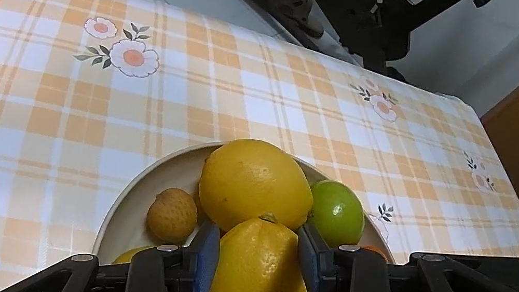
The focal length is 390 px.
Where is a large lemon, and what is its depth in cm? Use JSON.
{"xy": [248, 178], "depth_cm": 19.2}
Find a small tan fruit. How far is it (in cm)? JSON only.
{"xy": [174, 213], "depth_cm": 18.9}
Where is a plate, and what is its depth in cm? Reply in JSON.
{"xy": [124, 229], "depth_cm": 18.0}
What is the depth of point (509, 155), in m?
0.748
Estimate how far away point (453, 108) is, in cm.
52.7
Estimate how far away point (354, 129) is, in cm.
35.7
